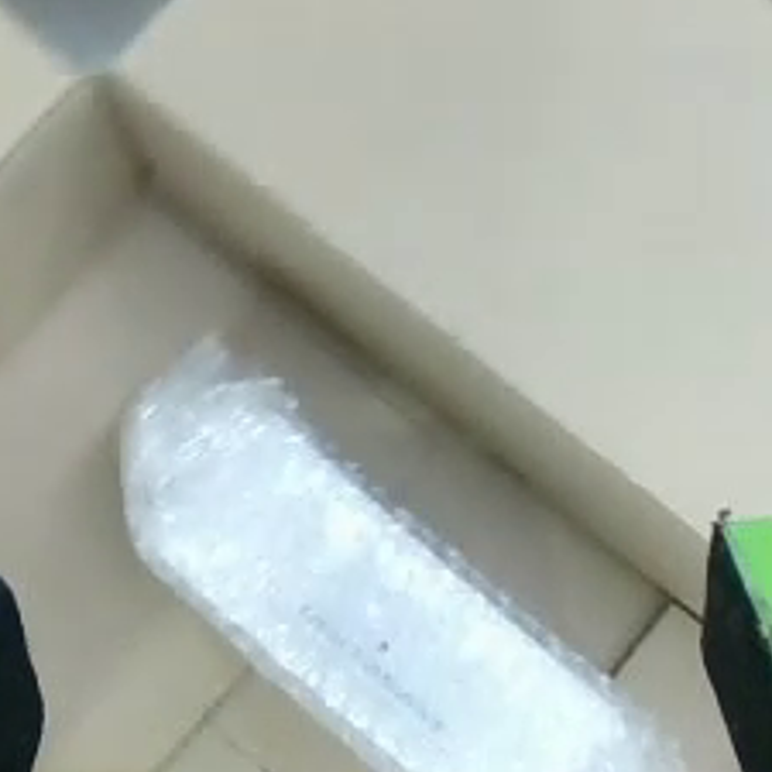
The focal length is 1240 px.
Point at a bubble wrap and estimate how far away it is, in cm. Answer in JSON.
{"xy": [506, 735], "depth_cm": 29.9}
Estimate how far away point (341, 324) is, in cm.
37.5
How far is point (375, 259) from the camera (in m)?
0.30
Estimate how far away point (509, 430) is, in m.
0.34
